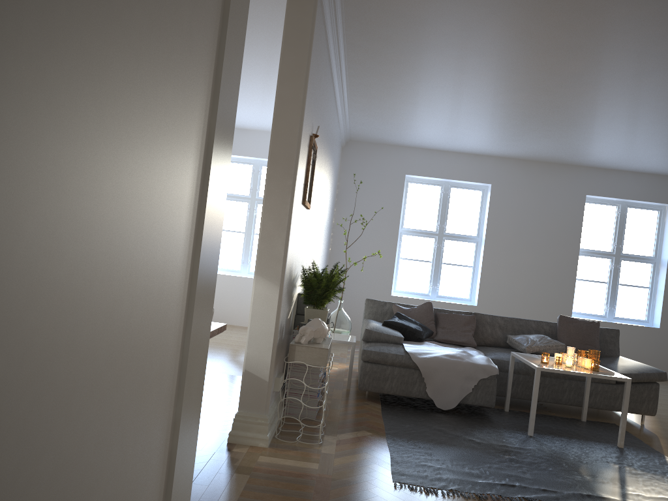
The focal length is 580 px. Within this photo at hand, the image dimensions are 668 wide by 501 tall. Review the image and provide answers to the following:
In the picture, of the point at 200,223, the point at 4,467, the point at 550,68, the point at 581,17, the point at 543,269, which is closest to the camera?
the point at 4,467

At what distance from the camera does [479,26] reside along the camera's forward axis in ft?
12.9

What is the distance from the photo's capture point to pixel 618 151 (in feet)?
22.8

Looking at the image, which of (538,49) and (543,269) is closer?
(538,49)

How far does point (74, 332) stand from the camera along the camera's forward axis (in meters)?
0.62

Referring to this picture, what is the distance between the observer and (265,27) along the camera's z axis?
440cm

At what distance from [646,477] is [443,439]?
1225 mm

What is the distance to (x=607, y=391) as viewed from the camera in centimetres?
495

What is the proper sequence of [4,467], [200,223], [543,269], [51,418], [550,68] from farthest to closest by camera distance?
[543,269], [550,68], [200,223], [51,418], [4,467]

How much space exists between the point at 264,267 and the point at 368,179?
5061 millimetres

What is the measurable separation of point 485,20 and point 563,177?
4.77 m

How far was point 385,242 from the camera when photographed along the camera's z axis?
8137 millimetres

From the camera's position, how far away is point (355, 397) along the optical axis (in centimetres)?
472

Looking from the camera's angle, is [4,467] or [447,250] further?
[447,250]

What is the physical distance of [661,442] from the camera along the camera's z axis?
4.45 meters

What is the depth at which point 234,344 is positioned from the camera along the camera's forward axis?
659 cm

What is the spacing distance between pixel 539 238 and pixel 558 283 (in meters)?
0.68

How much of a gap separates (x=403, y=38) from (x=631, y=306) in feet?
19.4

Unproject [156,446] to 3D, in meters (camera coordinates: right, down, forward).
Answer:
(-0.29, 0.31, 0.95)

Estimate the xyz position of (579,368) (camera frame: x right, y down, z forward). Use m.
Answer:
(1.86, 0.82, 4.38)

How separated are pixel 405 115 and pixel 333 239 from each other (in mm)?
2299

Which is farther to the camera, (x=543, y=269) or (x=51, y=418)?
(x=543, y=269)

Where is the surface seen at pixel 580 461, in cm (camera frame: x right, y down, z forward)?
(158, 129, 369)
